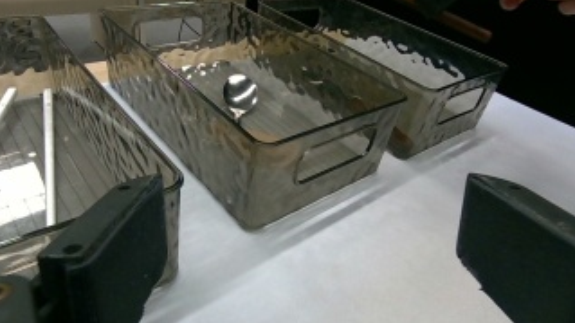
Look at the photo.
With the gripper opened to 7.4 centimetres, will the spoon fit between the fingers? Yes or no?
Yes.
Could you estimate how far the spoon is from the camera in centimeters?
39.4 centimetres.
